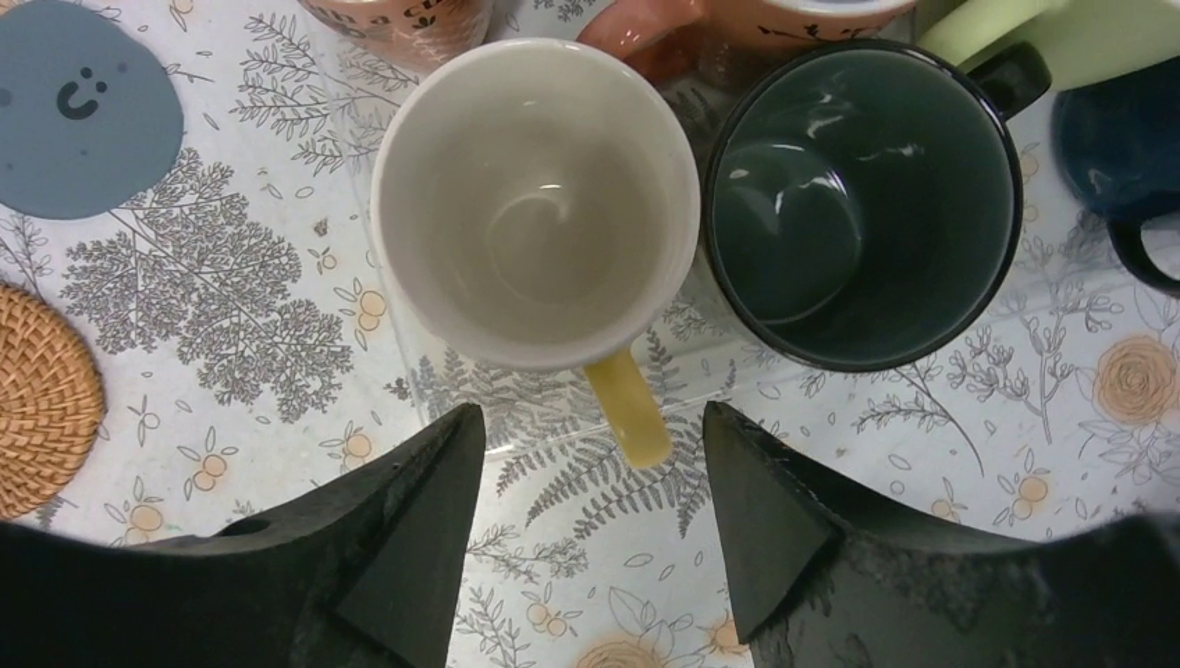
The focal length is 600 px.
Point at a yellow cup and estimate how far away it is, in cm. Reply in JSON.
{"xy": [537, 209], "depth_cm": 24.6}
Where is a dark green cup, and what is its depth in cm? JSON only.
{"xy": [864, 194], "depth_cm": 23.0}
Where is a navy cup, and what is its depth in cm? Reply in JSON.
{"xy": [1119, 141], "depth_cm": 22.1}
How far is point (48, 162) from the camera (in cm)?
23.8
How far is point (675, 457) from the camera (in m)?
0.257
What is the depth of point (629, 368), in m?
0.159
